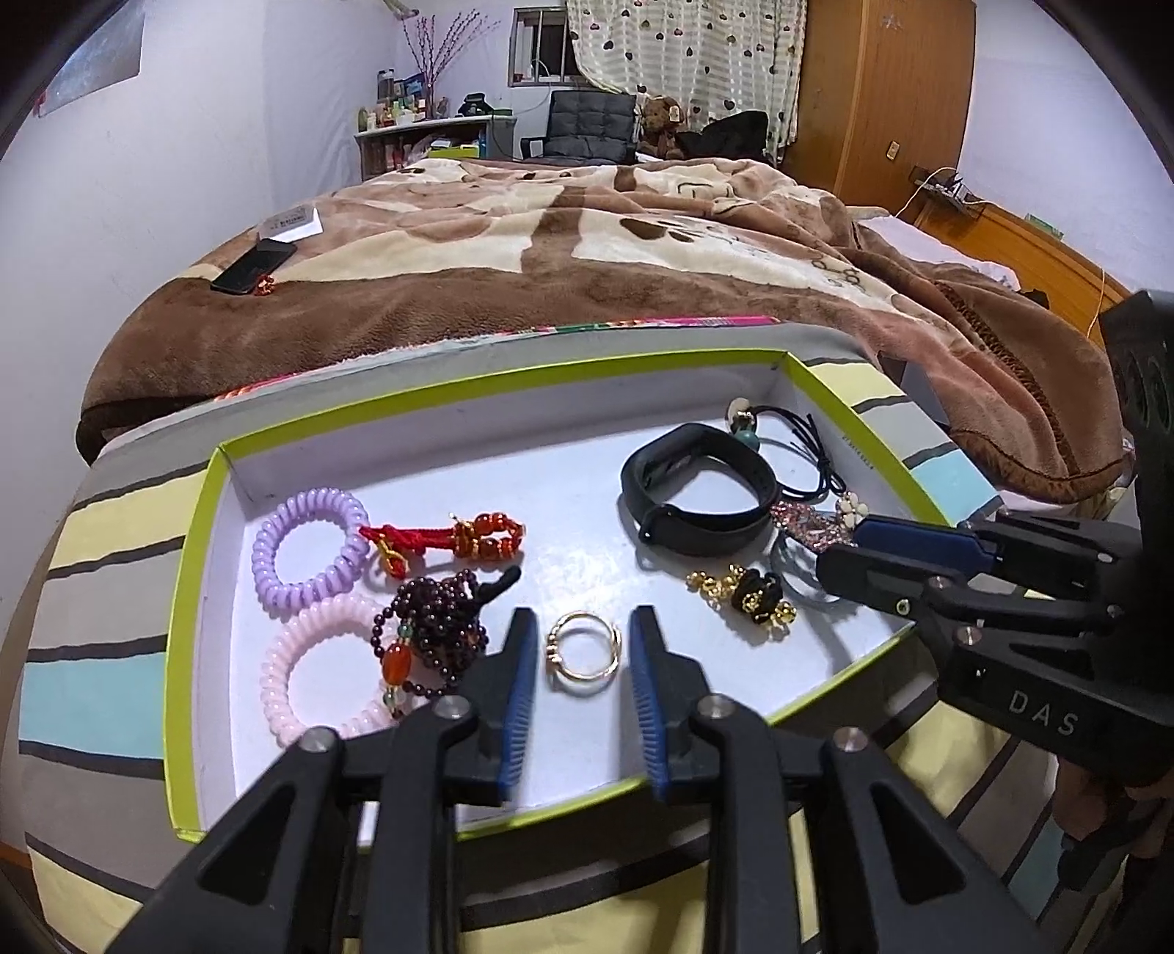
Edge to edge, the black wristband spans 0.057 m.
The z-distance from the camera to the black wristband is 0.151 m.
Comparing the phone at (238,279) with the tray, the object at greater depth is the phone.
